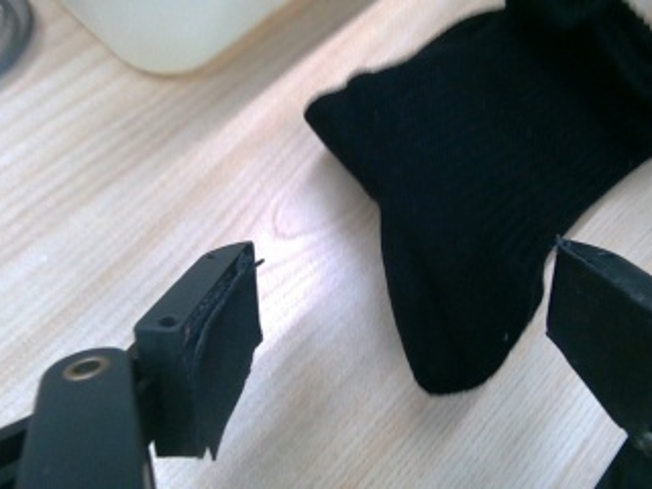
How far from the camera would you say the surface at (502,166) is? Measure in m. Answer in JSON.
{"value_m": 0.146}

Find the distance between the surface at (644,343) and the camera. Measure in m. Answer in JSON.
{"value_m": 0.068}

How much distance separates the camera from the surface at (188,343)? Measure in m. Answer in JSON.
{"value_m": 0.070}

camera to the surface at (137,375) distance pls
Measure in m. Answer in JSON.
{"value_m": 0.069}

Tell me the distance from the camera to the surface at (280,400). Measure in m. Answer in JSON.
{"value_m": 0.137}

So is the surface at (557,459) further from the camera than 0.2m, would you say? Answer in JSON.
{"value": false}

